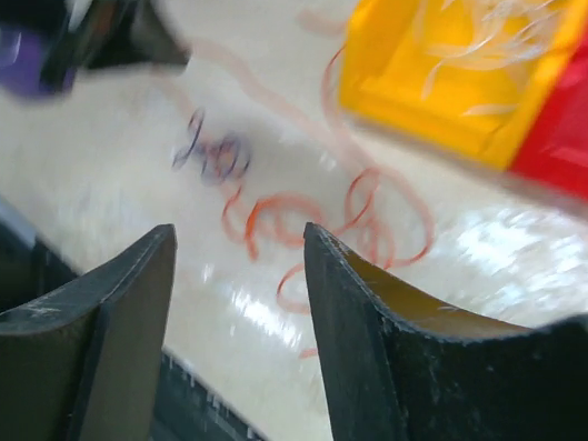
What's the straight-line gap from fingertip to the yellow plastic bin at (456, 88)?
A. 13 cm
B. 24 cm
C. 81 cm
D. 44 cm
B
